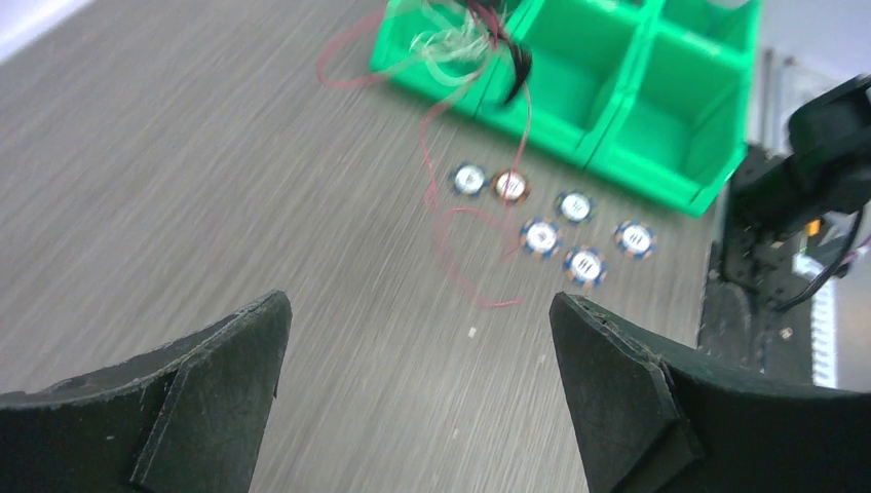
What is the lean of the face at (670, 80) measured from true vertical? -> 4°
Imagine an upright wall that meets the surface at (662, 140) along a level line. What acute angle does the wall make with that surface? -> 89°
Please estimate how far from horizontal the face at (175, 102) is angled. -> 0°
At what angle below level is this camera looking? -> 61°
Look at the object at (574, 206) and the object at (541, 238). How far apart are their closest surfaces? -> 15 mm
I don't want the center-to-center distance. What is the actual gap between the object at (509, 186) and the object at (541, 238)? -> 21 mm
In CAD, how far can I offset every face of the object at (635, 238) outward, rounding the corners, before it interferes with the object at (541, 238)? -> 59 mm
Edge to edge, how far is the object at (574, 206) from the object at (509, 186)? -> 29 mm
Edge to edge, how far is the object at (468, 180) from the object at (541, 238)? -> 55 mm
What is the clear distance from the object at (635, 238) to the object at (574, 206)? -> 27 mm
